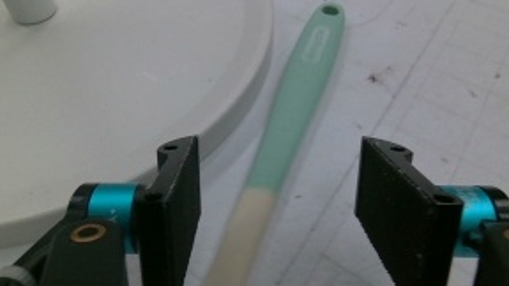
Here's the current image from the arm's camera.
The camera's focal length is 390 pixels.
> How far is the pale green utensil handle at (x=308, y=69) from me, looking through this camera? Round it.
The pale green utensil handle at (x=308, y=69) sits 16 cm from the camera.
